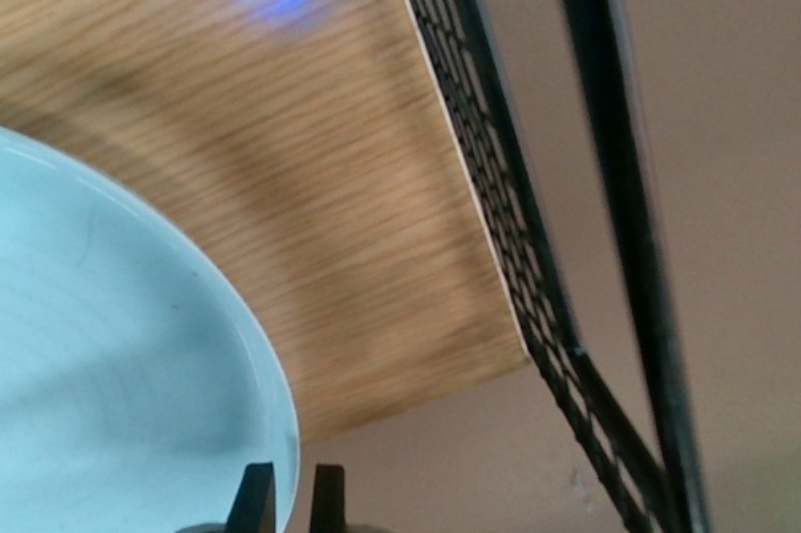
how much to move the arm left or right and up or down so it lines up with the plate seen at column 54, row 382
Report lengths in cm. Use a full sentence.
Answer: In its own frame, the gripper should go toward the plate by 6.6 cm to the left and 3.2 cm up.
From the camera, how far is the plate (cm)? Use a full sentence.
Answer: From where the picture was taken, the plate is about 16.5 cm away.
